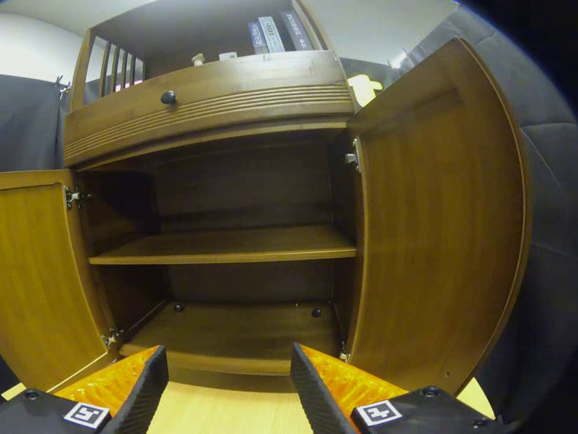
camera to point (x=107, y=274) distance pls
Approx. 39.5 centimeters.
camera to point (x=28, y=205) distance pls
Approx. 22.2 centimeters.
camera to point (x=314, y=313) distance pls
Approx. 57.0 centimeters.
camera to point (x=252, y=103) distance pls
Approx. 30.1 centimeters.
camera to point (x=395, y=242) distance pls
Approx. 22.6 centimeters.
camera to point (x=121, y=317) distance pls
Approx. 41.6 centimeters.
